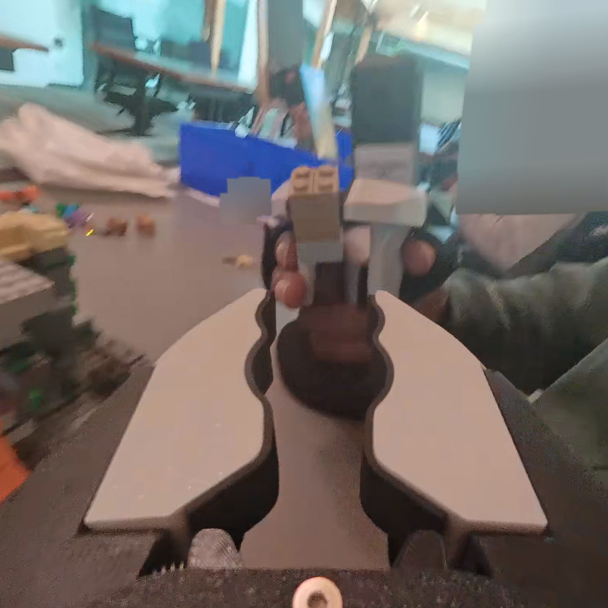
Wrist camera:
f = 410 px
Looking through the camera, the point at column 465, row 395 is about 83 millimeters away.
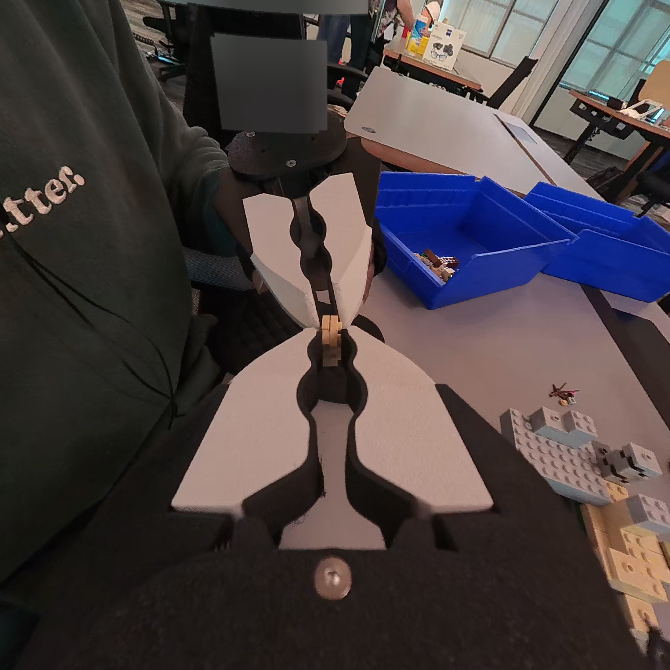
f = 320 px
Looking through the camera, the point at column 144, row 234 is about 249 millimeters away.
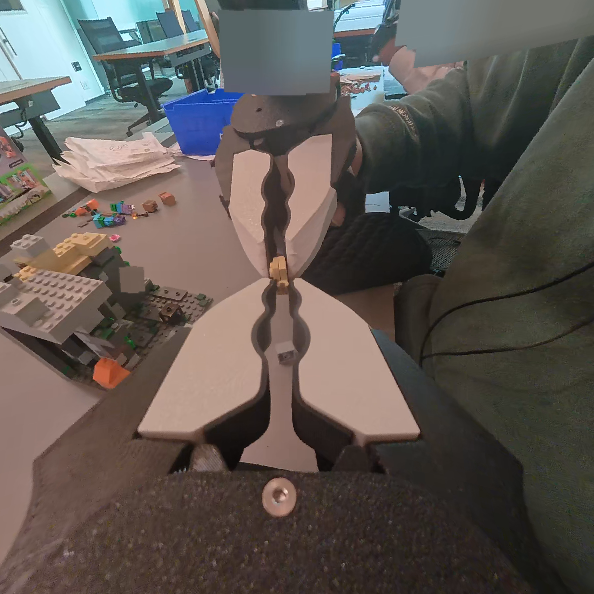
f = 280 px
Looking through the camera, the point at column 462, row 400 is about 175 millimeters away.
